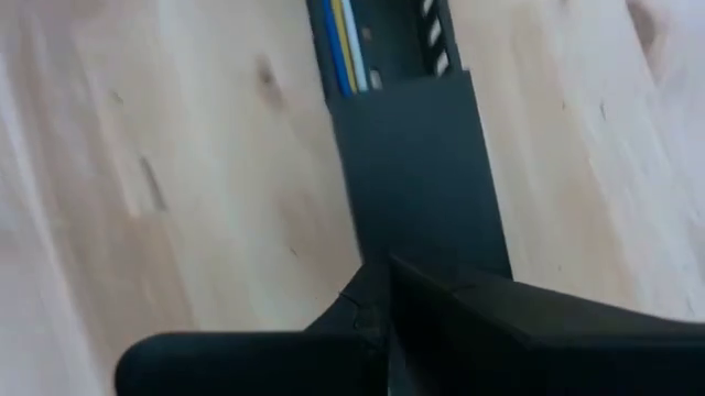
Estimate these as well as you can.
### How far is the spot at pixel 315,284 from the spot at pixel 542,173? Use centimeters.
The distance is about 12.4cm.

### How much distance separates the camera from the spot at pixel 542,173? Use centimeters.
Around 17.5cm.

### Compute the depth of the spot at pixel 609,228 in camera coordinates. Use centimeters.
It's about 17.5cm away.

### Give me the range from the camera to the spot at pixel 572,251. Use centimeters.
Looks like 17.5cm.

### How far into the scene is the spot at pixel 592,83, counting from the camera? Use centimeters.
It's about 17.6cm away.

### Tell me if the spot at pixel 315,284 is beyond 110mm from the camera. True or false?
True.

